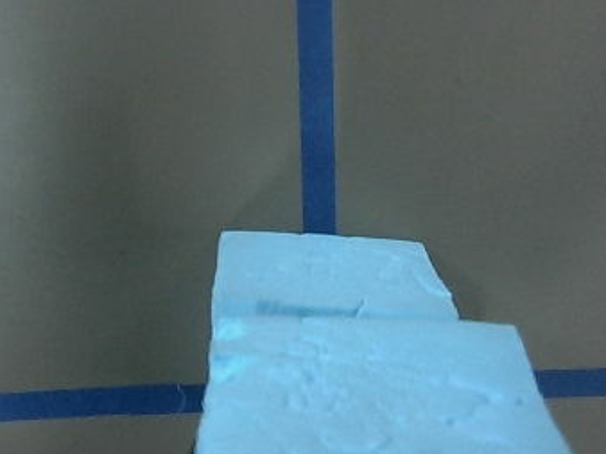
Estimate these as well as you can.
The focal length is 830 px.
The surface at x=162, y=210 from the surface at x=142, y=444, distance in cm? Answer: 7.9cm
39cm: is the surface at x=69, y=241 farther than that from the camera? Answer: No
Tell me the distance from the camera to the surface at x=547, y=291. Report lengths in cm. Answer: 26.2cm
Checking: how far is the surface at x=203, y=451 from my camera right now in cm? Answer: 12.8cm
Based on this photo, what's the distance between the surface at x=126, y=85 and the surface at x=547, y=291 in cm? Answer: 14.3cm
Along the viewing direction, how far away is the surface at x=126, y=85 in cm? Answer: 23.8cm
